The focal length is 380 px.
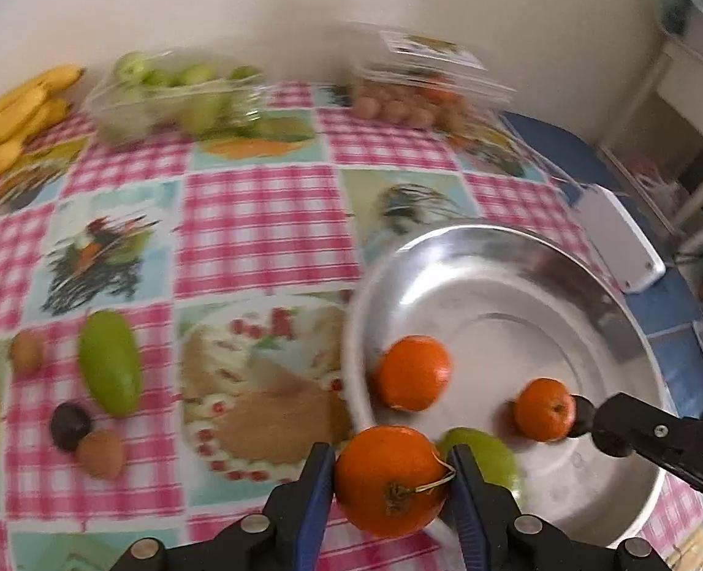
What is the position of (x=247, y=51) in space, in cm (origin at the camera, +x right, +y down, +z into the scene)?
(-12.5, -28.1, 37.0)

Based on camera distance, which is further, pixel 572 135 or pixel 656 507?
pixel 572 135

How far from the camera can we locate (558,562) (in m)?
0.05

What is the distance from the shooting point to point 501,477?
14.5 cm

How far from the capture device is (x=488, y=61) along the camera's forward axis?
0.36 metres

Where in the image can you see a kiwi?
(26, 351)

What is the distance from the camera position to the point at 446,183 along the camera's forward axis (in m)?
0.32

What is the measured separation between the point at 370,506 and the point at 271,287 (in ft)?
0.51

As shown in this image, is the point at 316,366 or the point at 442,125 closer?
the point at 316,366

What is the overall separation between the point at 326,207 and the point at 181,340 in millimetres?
140

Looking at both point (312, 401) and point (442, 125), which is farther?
point (442, 125)

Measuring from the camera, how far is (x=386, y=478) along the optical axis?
0.10 metres

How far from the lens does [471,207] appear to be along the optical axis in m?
0.31

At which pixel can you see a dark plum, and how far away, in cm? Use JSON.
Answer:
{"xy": [69, 426], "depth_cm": 13.8}

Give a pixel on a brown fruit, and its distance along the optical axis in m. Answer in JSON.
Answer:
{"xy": [100, 453], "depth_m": 0.133}

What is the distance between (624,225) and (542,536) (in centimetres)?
34.3

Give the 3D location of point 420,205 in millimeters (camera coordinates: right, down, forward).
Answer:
(54, -66, 297)

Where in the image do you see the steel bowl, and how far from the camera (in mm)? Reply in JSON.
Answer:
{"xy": [509, 272], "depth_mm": 261}

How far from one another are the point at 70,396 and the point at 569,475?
0.30m

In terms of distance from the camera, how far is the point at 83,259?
0.712ft

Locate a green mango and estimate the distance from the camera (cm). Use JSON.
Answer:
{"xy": [109, 365], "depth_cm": 15.1}

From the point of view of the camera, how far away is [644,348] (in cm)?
21.3

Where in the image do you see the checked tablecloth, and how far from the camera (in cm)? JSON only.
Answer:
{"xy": [258, 217], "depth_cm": 26.0}
